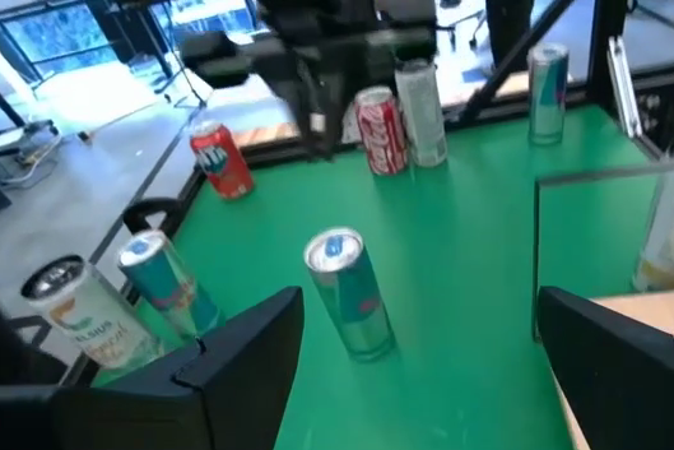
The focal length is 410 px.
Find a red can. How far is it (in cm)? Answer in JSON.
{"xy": [221, 161], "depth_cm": 66.2}
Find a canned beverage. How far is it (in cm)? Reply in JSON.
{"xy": [68, 291], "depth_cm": 35.7}
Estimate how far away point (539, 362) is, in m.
0.374
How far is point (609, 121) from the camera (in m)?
0.647
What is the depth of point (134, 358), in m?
0.420
